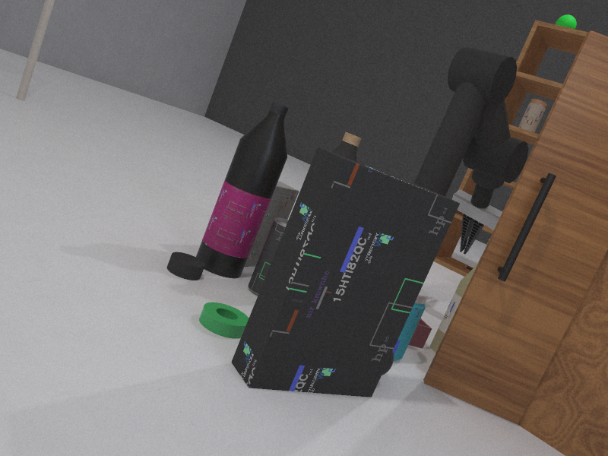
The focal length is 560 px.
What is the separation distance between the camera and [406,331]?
35.05 inches

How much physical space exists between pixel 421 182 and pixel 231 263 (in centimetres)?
48.1

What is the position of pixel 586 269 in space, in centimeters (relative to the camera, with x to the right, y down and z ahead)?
(40.6, 6.0, 80.7)

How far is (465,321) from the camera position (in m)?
0.840

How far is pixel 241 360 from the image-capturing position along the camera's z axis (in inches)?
26.06

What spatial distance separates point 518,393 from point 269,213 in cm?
53.4

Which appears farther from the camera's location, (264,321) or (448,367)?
(448,367)

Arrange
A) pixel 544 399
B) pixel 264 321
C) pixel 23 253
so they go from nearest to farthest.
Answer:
pixel 264 321 → pixel 23 253 → pixel 544 399

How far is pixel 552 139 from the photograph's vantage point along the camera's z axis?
791mm

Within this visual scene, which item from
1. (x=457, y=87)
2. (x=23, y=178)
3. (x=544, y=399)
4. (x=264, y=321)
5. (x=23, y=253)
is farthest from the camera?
(x=457, y=87)

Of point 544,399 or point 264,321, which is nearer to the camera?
point 264,321

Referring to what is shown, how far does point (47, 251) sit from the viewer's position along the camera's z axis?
2.573 ft

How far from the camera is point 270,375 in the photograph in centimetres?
64.5

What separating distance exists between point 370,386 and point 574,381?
31.7 cm

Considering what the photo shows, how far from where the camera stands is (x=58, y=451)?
16.83 inches

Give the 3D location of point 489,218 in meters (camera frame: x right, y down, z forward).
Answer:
(0.452, -0.023, 1.372)

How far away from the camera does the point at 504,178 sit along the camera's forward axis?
1247 millimetres

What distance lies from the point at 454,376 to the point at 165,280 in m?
0.464

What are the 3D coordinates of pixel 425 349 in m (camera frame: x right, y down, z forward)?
(0.225, 0.225, 1.036)

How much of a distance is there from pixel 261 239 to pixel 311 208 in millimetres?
494

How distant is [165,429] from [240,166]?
52.9 centimetres

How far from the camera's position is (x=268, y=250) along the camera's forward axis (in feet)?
3.089
